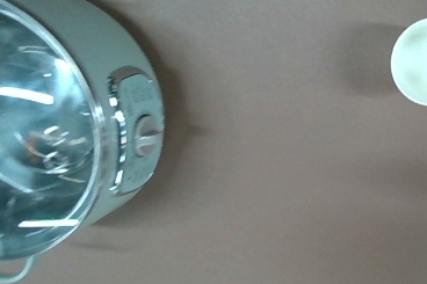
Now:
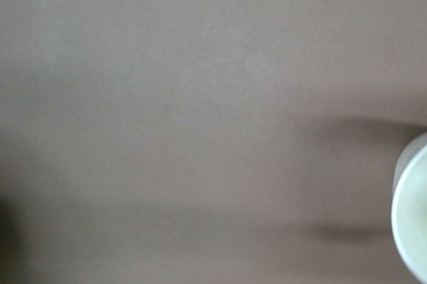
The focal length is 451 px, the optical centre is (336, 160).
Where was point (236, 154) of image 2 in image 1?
[305, 43]
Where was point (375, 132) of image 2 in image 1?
[384, 31]
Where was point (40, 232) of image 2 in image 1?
[193, 89]
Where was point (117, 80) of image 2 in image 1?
[239, 0]
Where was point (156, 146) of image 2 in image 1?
[260, 38]
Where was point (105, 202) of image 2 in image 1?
[230, 71]
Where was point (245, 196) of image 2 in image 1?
[310, 68]
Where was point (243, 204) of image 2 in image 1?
[308, 73]
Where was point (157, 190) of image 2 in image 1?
[260, 64]
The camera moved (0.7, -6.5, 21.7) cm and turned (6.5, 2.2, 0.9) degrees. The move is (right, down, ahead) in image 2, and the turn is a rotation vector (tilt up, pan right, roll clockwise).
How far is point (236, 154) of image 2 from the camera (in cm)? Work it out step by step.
Same point in image 1: (305, 43)
Lens distortion: small
Corrected for the turn = (305, 43) rotated by (-6.5, -2.2, -0.9) degrees = (287, 97)
Shift in y = 97 − 154 = -57 px
Pixels from centre = 97 − 160 = -63 px
Depth = (focal length × move down − pixels from centre × move ahead) ÷ shift = (451 × (-6.5) − (-63) × 21.7) ÷ (-57) = (-2931.5 − (-1367.1)) ÷ (-57) = -1564.4 ÷ (-57) = 27.4 cm
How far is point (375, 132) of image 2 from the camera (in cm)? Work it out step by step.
Same point in image 1: (384, 31)
Lens distortion: small
Corrected for the turn = (384, 31) rotated by (-6.5, -2.2, -0.9) degrees = (364, 85)
Shift in y = 85 − 132 = -47 px
Pixels from centre = 85 − 160 = -75 px
Depth = (focal length × move down − pixels from centre × move ahead) ÷ shift = (451 × (-6.5) − (-75) × 21.7) ÷ (-47) = (-2931.5 − (-1627.5)) ÷ (-47) = -1304 ÷ (-47) = 27.7 cm
